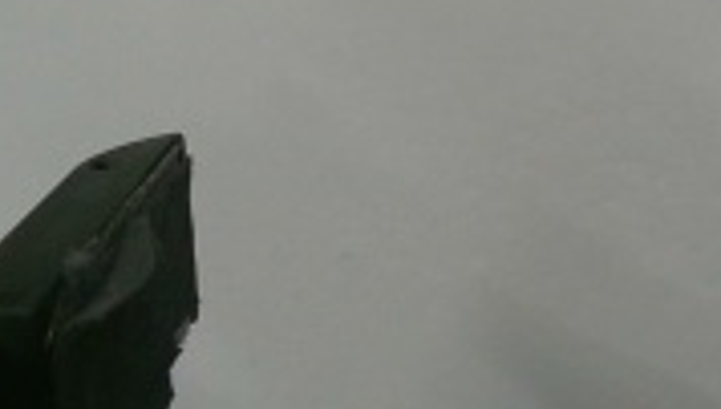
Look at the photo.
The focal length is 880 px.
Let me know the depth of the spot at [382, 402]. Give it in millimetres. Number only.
150
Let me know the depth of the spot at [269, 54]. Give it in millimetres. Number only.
180
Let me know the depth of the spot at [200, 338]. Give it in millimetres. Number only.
159
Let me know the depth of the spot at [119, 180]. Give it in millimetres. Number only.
88
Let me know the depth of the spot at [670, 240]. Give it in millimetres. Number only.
153
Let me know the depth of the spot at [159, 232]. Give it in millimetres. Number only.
89
